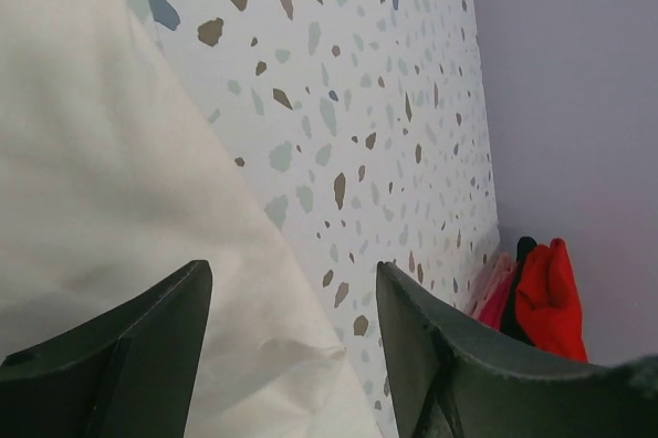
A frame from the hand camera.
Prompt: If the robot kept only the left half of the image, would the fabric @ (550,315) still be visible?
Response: no

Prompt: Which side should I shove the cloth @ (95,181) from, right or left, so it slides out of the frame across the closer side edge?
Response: right

